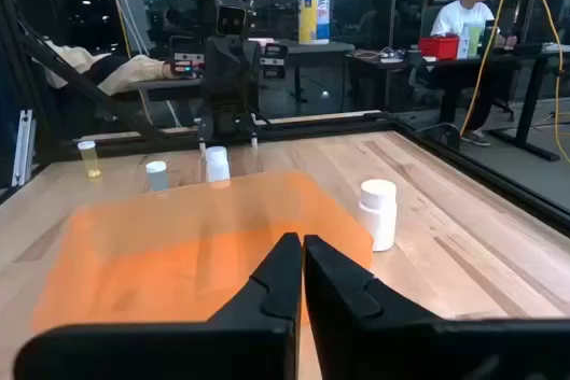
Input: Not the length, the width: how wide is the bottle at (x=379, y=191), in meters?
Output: The real width of the bottle at (x=379, y=191) is roughly 0.036 meters.
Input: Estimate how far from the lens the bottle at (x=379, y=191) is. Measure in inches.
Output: The depth of the bottle at (x=379, y=191) is 14.0 inches.
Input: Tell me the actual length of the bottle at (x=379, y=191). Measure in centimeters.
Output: Taking its longest dimension, the bottle at (x=379, y=191) measures about 7.7 centimeters.
